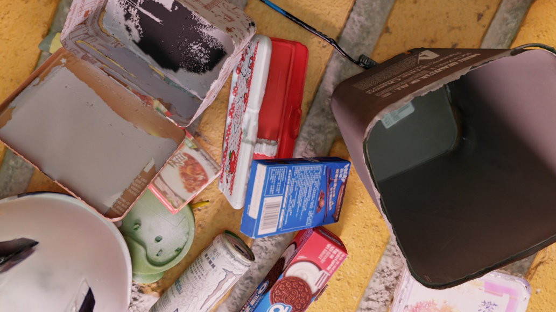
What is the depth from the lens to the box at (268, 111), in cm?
58.4
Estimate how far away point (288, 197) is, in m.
0.581
